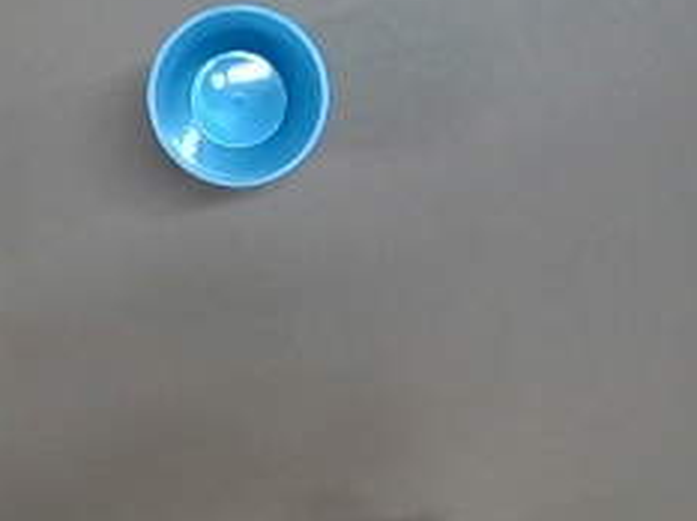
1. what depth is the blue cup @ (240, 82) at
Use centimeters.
The camera is 61.0 cm from the blue cup @ (240, 82).
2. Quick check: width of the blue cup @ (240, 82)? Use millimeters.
The blue cup @ (240, 82): about 89 mm.
